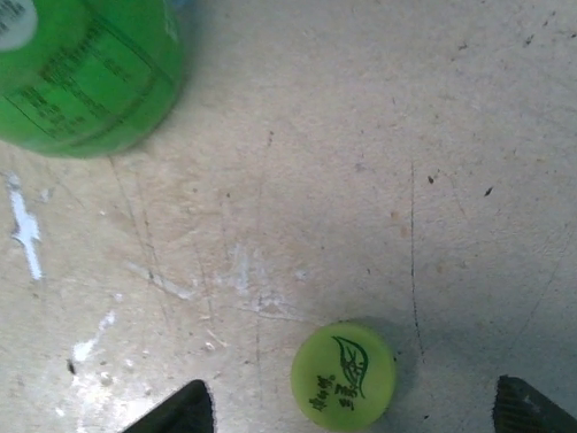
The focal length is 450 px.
What's the actual width across the yellow-green cap? A rough figure will do.
=> Approx. 1 in.
How far away from the viewer does the green bottle sit? A rough figure will do.
=> Approx. 4 in.
